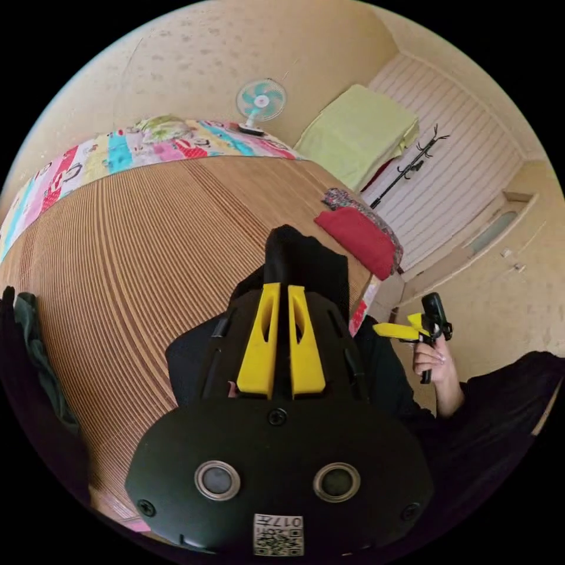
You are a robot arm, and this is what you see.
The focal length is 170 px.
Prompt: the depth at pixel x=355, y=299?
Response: Roughly 46.8 centimeters

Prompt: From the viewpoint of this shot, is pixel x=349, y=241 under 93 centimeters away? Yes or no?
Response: Yes

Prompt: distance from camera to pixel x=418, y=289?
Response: Roughly 157.1 centimeters

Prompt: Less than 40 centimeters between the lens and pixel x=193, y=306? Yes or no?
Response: Yes

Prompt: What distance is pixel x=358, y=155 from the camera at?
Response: Roughly 135.8 centimeters

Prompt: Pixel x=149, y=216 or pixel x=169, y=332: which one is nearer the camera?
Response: Pixel x=169, y=332

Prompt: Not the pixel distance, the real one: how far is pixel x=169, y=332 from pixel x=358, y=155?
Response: Roughly 214.0 centimeters

